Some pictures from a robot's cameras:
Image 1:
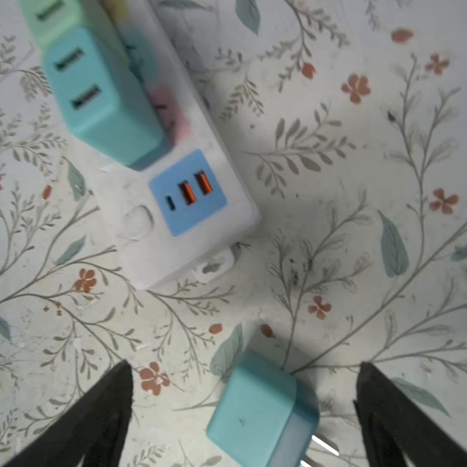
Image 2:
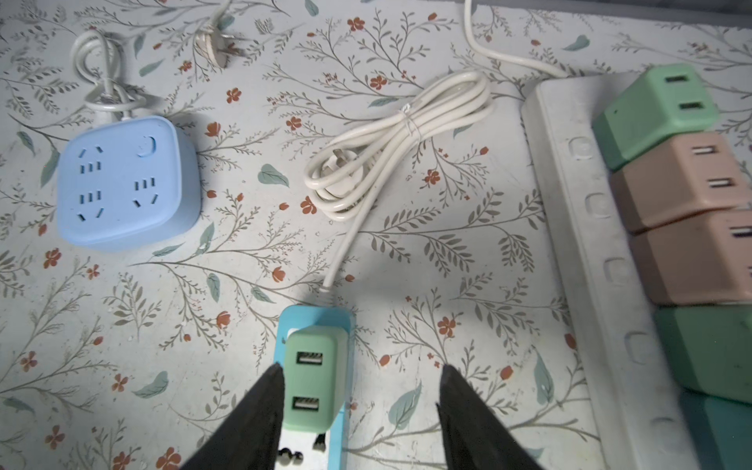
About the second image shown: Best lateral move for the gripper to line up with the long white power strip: right.
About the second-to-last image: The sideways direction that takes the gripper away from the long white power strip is right.
